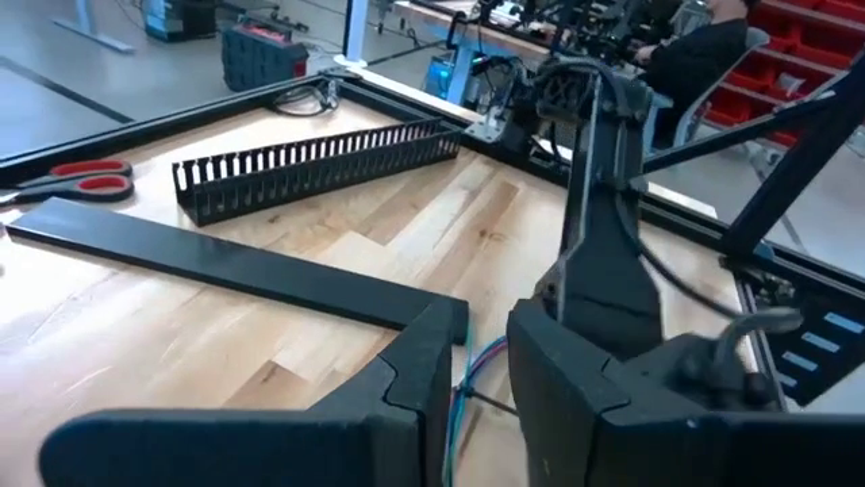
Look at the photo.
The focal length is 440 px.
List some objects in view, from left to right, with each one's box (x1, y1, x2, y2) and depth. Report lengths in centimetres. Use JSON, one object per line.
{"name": "red handled scissors", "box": [0, 160, 134, 207], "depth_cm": 42.8}
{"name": "red storage bin", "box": [726, 54, 777, 92], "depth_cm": 409.4}
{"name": "red storage bin", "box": [765, 64, 831, 101], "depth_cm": 385.5}
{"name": "red storage bin", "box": [793, 22, 865, 69], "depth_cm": 369.0}

